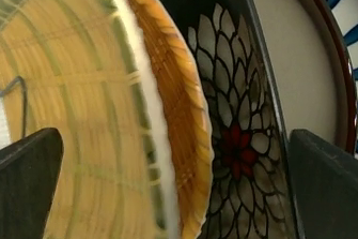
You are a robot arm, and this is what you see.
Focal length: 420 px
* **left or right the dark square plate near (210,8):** Right
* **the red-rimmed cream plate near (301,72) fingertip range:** 89 millimeters
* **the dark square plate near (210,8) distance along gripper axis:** 75 millimeters
